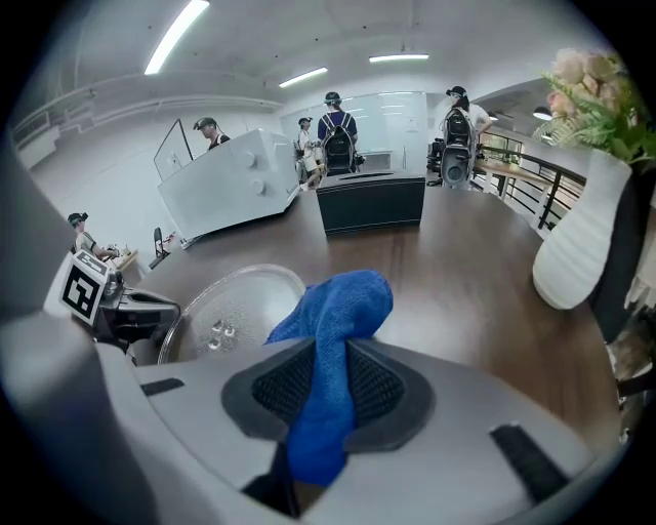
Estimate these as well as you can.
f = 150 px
**Question:** If you measured from the camera, would pixel (402, 260) or pixel (237, 143) be closer? Tell me briefly.
**Answer:** In the depth comparison of pixel (402, 260) and pixel (237, 143), the closer one is pixel (402, 260).

**Question:** How far is pixel (455, 204) away from pixel (237, 143)? No need to be exact. Tell me briefly.
**Answer:** In the real scene, pixel (455, 204) and pixel (237, 143) are separated by 0.61 m, point to point.

**Question:** Using depth, how far is pixel (245, 246) from pixel (402, 260)? No need to be exact. Tell me briefly.
**Answer:** The distance from pixel (245, 246) to pixel (402, 260) is 0.35 m.

**Question:** How far do you reckon pixel (376, 377) is from pixel (416, 283)? No need to be exact. Tell me briefly.
**Answer:** Measured point to point, pixel (376, 377) and pixel (416, 283) are 0.15 m apart.

**Question:** What's farther from the viewpoint: pixel (416, 283) or pixel (455, 204)? Tell me briefly.
**Answer:** Of pixel (416, 283) and pixel (455, 204), the camera is farther from pixel (455, 204).

**Question:** What's nearer the camera in this picture, pixel (376, 377) or pixel (249, 295)? Tell me briefly.
**Answer:** Of pixel (376, 377) and pixel (249, 295), the one in front from the camera's view is pixel (376, 377).

